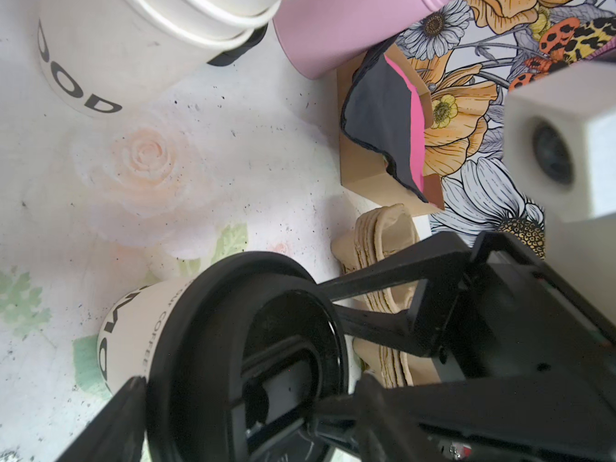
farther one between the spot at 74,60 and the spot at 419,418: The spot at 74,60.
extra depth of the spot at 1,308 over the spot at 238,365: 3.8 cm.
shallower of the spot at 168,140 and the spot at 211,336: The spot at 211,336.
the spot at 478,389 distance from lens: 11.3 cm.
